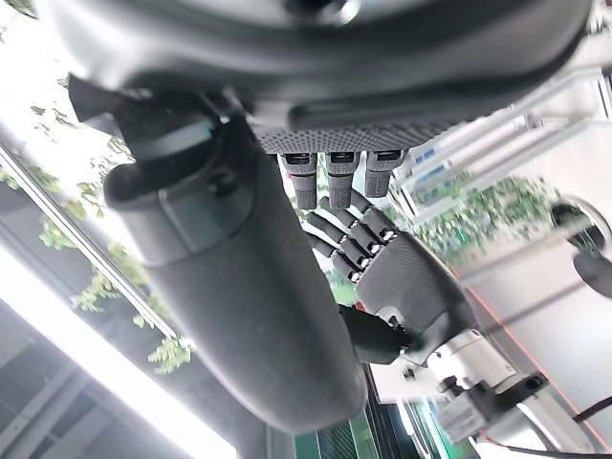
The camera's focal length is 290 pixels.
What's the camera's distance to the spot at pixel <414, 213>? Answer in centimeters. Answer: 106.3 cm
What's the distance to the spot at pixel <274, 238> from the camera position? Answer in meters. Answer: 0.069 m
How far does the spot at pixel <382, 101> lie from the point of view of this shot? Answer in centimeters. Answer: 5.5 cm
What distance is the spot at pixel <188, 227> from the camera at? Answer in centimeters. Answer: 5.9 cm
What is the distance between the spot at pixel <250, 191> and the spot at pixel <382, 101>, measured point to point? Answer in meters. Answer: 0.032 m
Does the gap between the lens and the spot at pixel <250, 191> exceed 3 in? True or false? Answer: false
